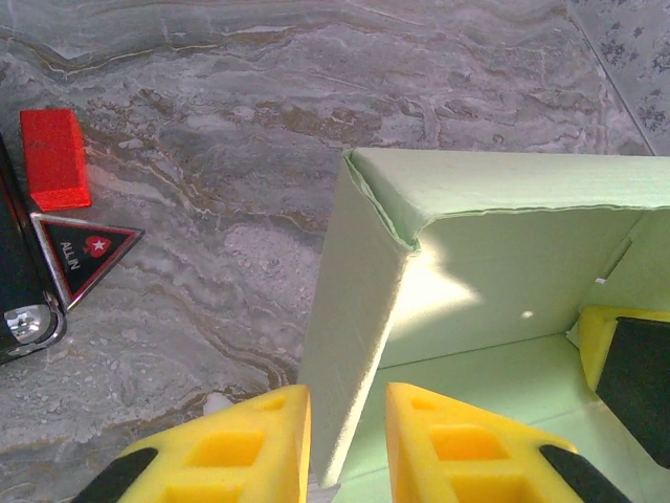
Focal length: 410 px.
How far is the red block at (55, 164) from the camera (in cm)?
27.1
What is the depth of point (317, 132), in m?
0.368
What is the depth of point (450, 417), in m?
0.072
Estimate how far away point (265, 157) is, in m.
0.344
